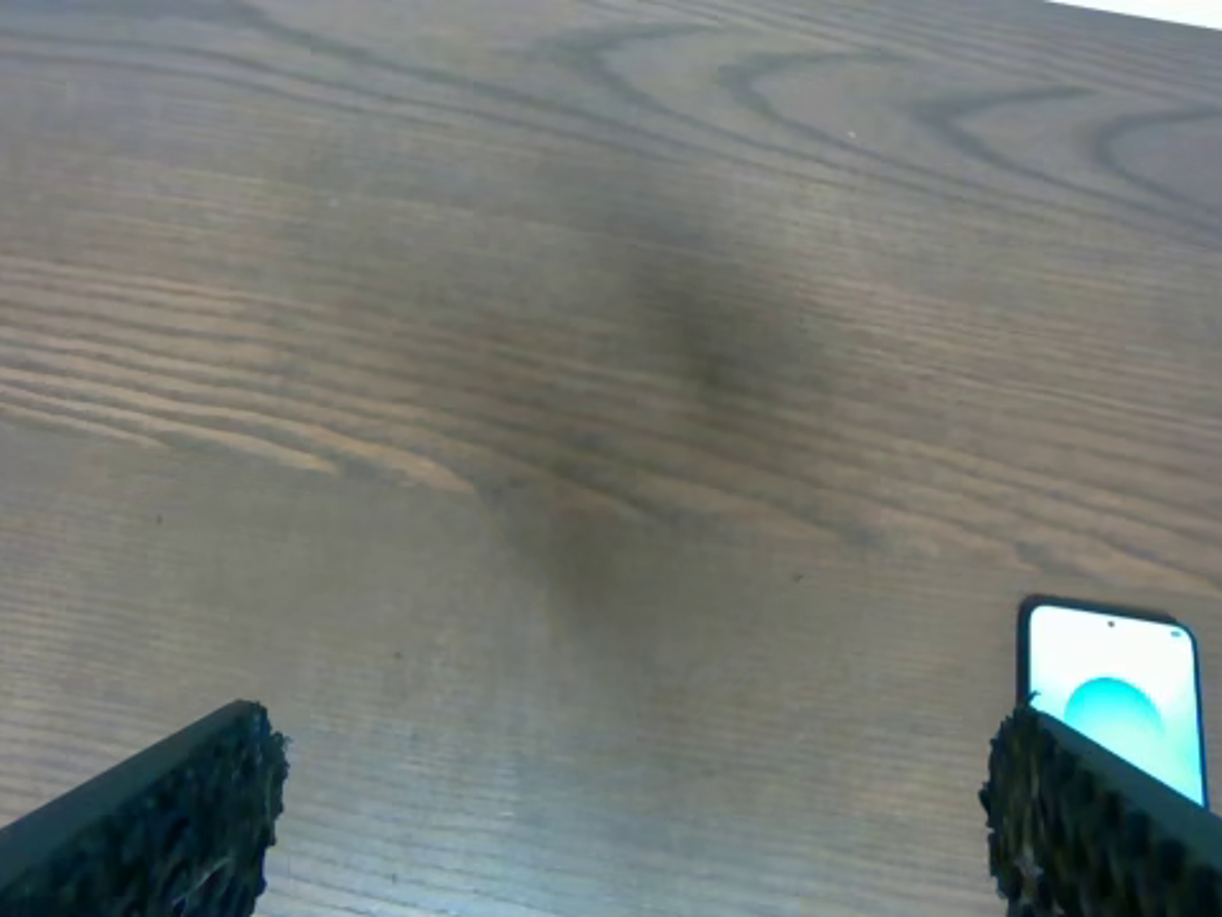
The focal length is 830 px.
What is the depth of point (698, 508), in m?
0.370
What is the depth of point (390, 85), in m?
0.441
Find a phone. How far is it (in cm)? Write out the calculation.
Location: (1108, 671)
Edge pixels: (1018, 615), (1202, 721)
Span in pixels = √((1202 - 1018)² + (721 - 615)²) = 212 px
Physical span ≈ 8.5 cm
Distance from the camera = focal length · physical span / span in pixels = 830 · 8.5 / 212 = 33.3 cm
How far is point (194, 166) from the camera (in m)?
0.414
